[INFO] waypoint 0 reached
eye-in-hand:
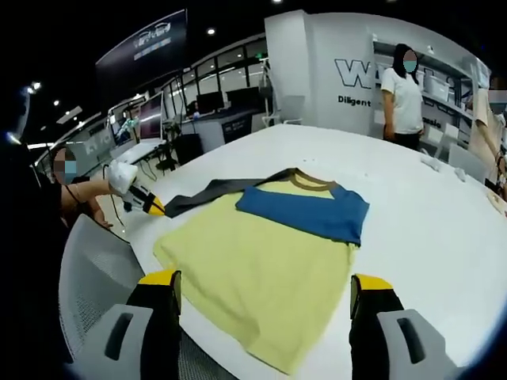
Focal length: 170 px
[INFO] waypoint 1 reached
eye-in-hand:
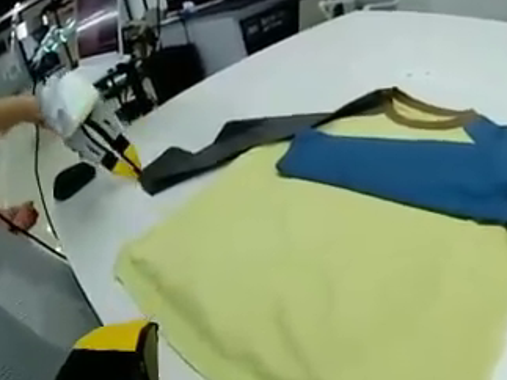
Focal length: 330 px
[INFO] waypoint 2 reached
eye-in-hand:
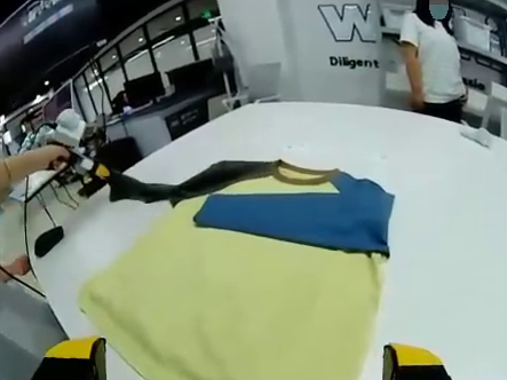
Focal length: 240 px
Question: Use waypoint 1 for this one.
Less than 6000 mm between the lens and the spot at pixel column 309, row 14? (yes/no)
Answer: yes

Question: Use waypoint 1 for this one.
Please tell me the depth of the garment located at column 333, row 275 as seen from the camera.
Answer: About 259 mm.

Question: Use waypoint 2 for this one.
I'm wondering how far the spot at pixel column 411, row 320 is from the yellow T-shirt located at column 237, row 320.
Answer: Just about 181 mm.

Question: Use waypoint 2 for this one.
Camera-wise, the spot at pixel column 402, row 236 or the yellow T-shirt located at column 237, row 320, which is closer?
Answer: the yellow T-shirt located at column 237, row 320

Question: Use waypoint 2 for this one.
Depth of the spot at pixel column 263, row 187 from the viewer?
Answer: Estimated at 437 mm.

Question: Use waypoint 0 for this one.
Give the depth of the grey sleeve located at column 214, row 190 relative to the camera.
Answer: Approximately 458 mm.

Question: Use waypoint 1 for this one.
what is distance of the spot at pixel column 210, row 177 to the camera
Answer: 431 mm from the camera.

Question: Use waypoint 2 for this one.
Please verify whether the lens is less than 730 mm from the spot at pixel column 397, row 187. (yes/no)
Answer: yes

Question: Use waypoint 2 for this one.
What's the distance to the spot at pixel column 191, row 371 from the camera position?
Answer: 168 mm or so.

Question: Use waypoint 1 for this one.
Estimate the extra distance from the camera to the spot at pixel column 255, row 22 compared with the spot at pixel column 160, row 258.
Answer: I'd say 1806 mm.

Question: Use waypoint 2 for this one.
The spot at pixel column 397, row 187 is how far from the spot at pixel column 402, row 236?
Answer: About 131 mm.

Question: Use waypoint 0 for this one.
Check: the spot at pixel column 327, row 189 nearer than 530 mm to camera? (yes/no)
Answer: yes

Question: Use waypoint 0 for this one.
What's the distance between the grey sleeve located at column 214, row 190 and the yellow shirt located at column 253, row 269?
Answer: Estimated: 273 mm.

